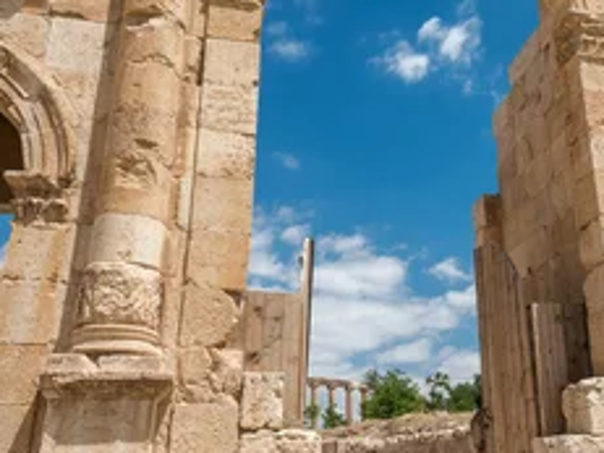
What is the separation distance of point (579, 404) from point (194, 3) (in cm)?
446

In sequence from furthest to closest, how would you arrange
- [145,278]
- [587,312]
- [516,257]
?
[516,257] → [587,312] → [145,278]

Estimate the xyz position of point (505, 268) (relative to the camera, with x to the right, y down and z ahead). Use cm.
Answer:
(205, 42, 686)

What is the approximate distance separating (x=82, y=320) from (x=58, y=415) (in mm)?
580

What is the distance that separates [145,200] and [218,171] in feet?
2.05

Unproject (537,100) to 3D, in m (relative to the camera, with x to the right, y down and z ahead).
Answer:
(2.75, -1.47, 7.93)

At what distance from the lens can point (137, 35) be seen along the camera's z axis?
18.2 feet

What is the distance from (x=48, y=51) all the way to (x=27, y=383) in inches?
96.7

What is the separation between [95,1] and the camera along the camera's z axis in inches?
235

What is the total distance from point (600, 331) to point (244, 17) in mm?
3962

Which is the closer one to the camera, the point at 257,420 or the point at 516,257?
the point at 257,420

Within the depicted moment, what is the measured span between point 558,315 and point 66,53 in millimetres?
4600

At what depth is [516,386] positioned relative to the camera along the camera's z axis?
631cm

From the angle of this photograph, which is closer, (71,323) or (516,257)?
(71,323)

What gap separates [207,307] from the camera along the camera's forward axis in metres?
5.22

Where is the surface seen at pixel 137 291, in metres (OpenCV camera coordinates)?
(-1.01, 0.41, 4.84)

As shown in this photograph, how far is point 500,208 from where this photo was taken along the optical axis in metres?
8.80

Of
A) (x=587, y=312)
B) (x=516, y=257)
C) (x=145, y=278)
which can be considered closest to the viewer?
(x=145, y=278)

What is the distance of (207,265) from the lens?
5.30 metres

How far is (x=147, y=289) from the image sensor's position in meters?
4.90

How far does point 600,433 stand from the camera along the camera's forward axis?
17.2 ft

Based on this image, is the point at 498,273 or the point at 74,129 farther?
the point at 498,273

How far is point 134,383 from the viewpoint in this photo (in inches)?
180
